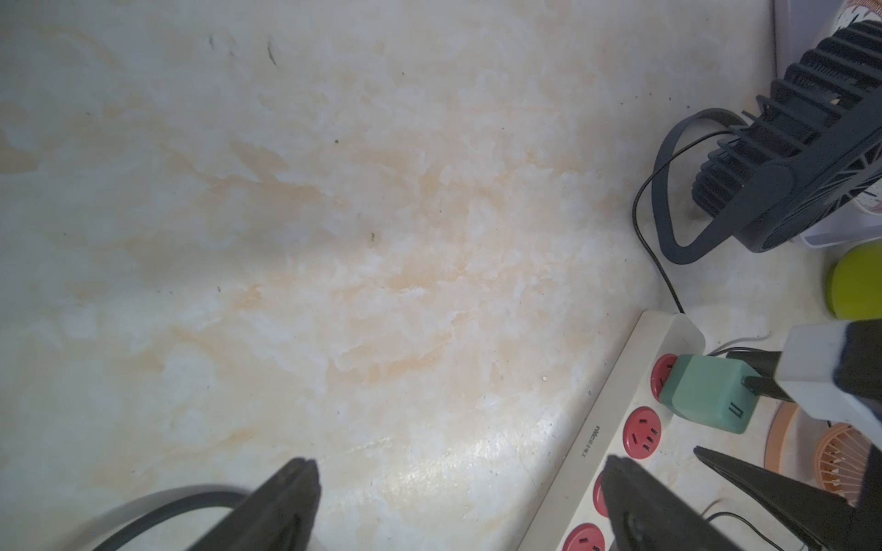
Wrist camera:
If a tool sweeps the power strip rightward in the camera image, does the power strip get closer to the dark fan?
A. no B. yes
B

Is the statement 'the power strip is to the right of the gripper, as the camera sees it' true or false?
A. true B. false
A

Should an alarm that triggers when the mint-green plug block at (705, 395) is left of the gripper in the camera view stay silent?
A. no B. yes
B

Calling sorted(objects, key=lambda o: o.y) on pixel coordinates with y pointing down, which is last, the power strip or the mint-green plug block at (705, 395)?
A. the power strip B. the mint-green plug block
A

In a left-to-right scan of the image, is the dark fan met before or after the midpoint?
A. before B. after
B

